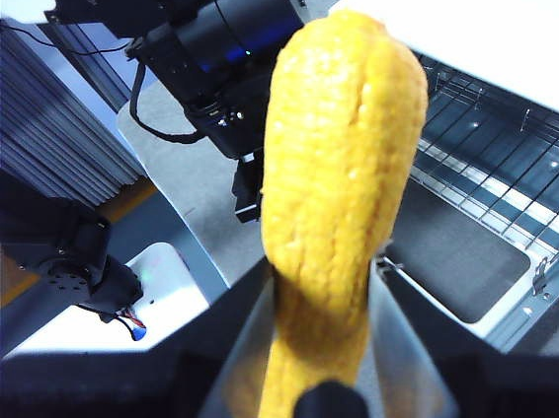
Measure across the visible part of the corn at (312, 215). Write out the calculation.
Actual size ≈ 3.5 cm
Edges: (262, 209), (392, 226)
Size in the image = √((392 - 262)² + (226 - 209)²) = 131 px
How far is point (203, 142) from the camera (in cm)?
69.7
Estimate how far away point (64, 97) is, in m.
1.49
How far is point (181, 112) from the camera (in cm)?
75.9
